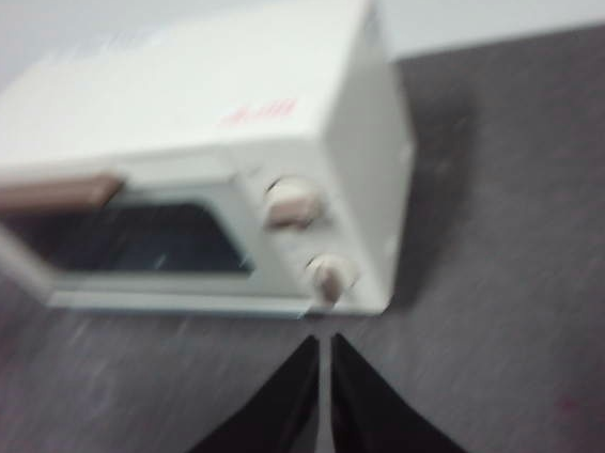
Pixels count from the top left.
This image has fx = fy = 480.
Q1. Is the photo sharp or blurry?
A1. Blurry and out of focus

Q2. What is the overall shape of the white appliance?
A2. It is shaped like a rectangular box.

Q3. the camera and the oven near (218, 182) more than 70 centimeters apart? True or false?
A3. false

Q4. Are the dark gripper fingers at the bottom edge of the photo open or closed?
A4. Closed, or nearly closed

